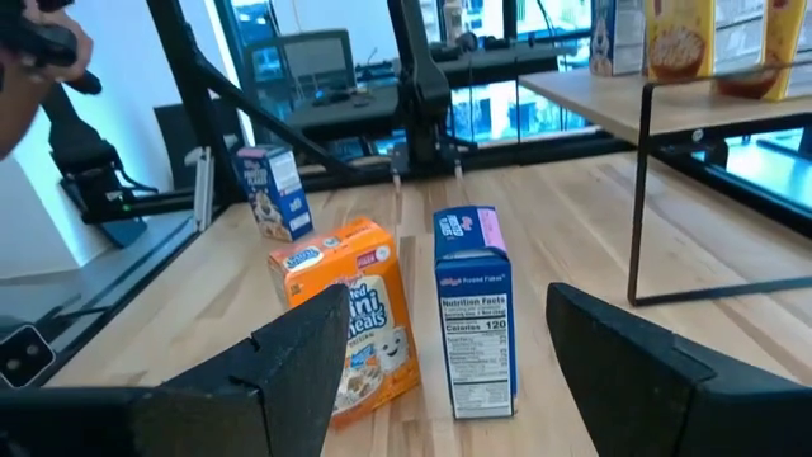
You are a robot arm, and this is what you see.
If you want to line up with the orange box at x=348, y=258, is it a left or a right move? Left
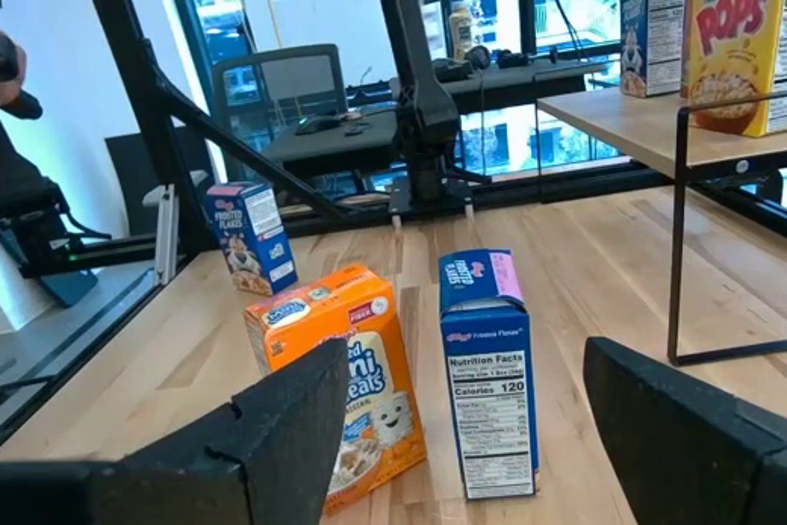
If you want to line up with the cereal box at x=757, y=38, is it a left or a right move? Right
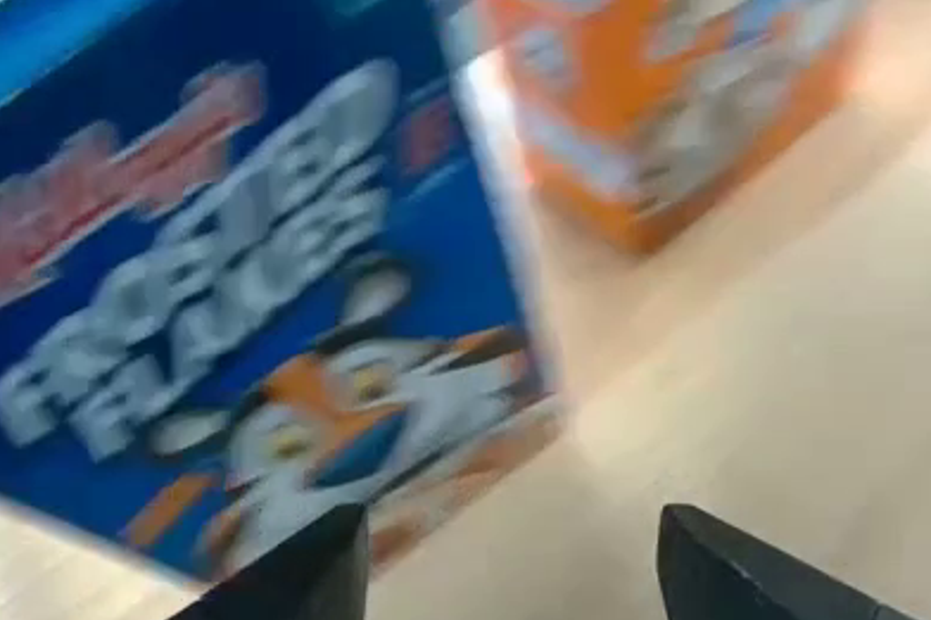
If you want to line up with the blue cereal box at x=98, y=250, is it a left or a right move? Left
